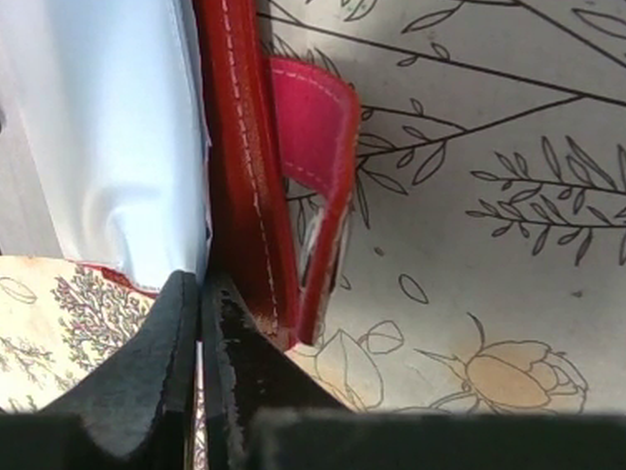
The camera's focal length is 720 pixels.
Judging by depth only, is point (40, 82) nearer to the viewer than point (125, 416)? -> no
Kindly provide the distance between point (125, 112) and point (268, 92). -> 2.9 centimetres
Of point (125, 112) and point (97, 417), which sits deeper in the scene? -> point (125, 112)
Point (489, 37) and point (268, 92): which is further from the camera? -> point (268, 92)
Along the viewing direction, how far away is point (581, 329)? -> 11.1 centimetres
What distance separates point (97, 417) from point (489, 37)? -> 6.8 centimetres
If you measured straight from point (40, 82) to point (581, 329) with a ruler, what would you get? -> 10.6 centimetres
